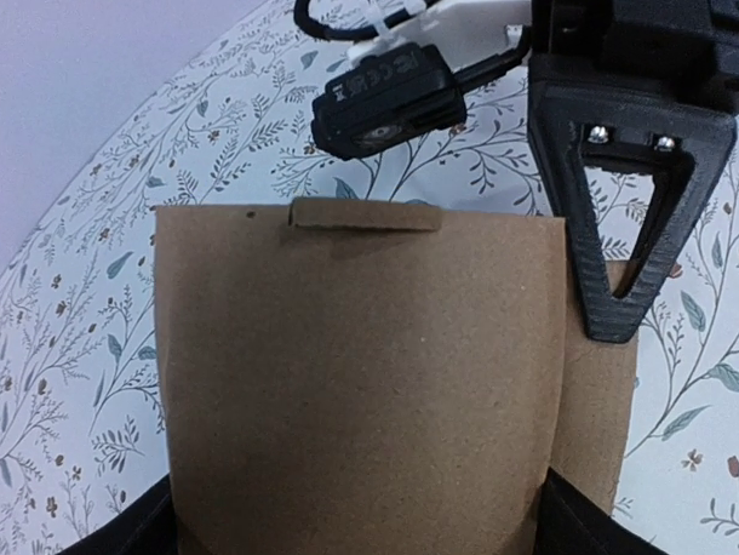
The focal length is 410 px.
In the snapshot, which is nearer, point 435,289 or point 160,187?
point 435,289

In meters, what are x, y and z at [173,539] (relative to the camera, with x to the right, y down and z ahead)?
(-0.041, 0.056, 0.069)

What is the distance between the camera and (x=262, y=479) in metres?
0.070

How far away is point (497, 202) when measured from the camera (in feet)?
0.754

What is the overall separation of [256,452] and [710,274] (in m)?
0.234

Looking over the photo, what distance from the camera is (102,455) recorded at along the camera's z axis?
0.740ft

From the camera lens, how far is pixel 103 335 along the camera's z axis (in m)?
0.272

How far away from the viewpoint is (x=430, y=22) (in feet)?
0.374

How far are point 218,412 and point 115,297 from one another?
277 mm

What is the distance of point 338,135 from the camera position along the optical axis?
0.445 feet

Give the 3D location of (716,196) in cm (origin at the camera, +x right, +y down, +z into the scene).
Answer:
(21.4, -4.9, 18.9)

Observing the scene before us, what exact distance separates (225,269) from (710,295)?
23.0cm

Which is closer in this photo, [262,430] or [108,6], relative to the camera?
[262,430]

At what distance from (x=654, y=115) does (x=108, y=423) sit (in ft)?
1.090

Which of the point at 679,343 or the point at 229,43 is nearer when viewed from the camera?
the point at 679,343

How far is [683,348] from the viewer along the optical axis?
164 millimetres

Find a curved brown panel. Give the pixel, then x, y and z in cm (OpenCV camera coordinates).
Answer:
(351, 390), at (-0.3, 2.1, 7.4)

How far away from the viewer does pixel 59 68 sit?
33.1 centimetres
